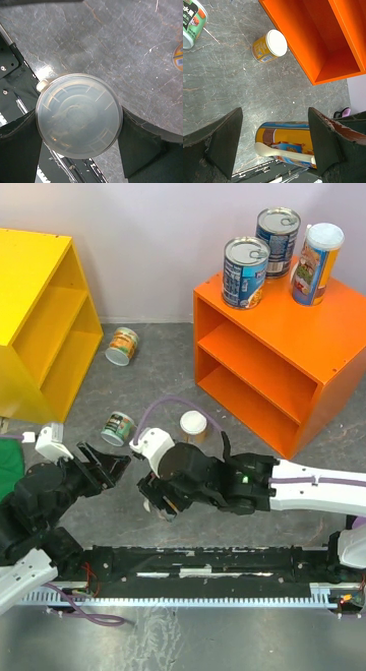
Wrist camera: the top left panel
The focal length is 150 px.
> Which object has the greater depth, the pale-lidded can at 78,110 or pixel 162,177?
That's the pale-lidded can at 78,110.
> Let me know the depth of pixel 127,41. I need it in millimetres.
I'd estimate 322 millimetres.
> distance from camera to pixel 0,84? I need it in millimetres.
About 318 millimetres.
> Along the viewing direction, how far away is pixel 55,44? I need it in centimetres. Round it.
Maybe 32 centimetres.
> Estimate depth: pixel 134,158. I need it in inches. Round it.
I'd estimate 4 inches.
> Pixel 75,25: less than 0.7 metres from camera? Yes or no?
Yes
